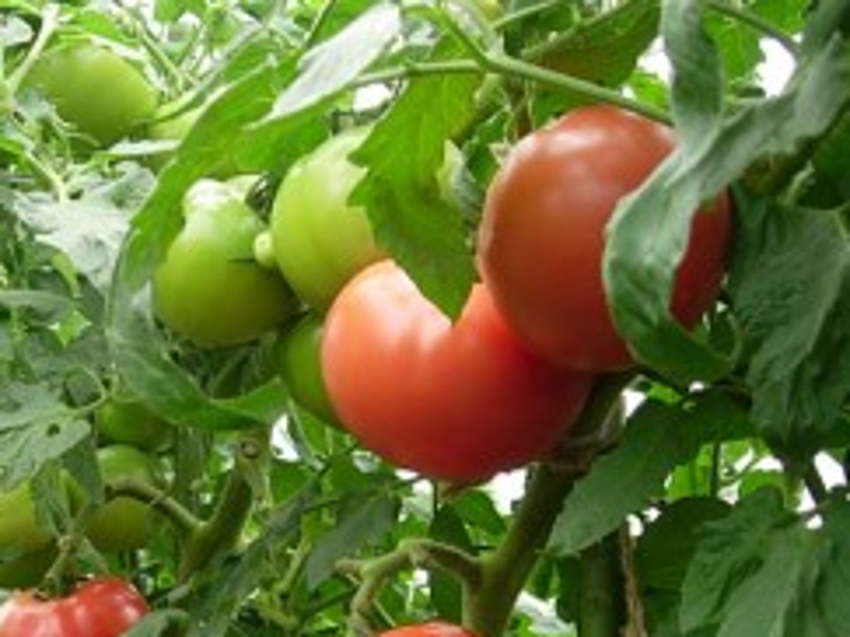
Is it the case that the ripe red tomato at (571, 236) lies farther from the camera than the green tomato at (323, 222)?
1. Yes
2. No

2. No

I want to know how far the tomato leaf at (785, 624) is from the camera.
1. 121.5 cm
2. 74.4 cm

2. 74.4 cm

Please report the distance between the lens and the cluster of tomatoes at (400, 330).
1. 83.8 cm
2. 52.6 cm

1. 83.8 cm

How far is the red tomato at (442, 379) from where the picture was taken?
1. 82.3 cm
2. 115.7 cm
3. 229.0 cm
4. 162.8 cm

1. 82.3 cm

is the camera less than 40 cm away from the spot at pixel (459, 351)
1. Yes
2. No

2. No

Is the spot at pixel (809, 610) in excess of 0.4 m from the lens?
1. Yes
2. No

1. Yes

